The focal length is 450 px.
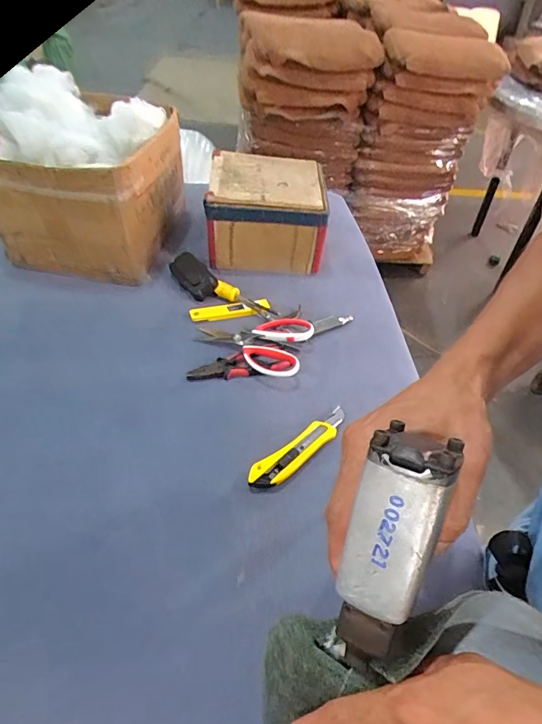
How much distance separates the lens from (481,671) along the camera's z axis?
0.690 feet

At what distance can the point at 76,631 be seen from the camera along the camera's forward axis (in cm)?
40.7

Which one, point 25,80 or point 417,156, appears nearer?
point 25,80

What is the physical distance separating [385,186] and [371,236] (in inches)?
8.48

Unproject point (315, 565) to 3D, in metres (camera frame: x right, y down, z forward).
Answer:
(0.048, 0.219, 0.463)

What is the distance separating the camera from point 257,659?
0.409m

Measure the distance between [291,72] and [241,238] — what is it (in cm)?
105.7

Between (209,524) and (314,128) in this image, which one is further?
(314,128)

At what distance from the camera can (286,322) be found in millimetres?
729

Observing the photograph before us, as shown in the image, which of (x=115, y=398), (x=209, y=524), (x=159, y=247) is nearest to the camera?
(x=209, y=524)

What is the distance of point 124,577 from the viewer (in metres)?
0.445

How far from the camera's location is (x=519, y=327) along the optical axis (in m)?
0.294

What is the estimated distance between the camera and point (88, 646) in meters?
0.401

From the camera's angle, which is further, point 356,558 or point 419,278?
point 419,278

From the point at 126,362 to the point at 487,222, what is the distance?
7.707 ft

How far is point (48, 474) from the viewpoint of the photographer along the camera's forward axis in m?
0.545

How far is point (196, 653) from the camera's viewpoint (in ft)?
1.350

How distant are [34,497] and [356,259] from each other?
0.717 metres

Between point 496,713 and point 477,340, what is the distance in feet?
0.672

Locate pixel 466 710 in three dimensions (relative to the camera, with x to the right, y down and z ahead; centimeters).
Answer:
(9.2, 16.4, 19.5)

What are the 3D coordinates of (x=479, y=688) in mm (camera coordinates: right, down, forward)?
(101, 159, 202)

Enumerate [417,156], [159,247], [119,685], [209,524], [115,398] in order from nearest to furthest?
[119,685] → [209,524] → [115,398] → [159,247] → [417,156]

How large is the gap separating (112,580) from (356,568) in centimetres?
32.5
